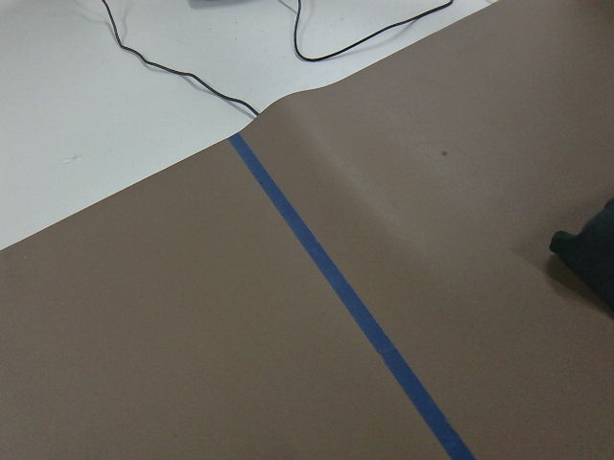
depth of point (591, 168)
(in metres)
0.302 m
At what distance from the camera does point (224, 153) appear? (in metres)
0.356 m
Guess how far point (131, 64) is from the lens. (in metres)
0.618 m
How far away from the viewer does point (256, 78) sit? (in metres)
0.567 m
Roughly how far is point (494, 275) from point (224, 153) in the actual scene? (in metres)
0.218 m
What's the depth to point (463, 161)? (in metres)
0.321 m
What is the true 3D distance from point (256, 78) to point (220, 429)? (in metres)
0.443 m
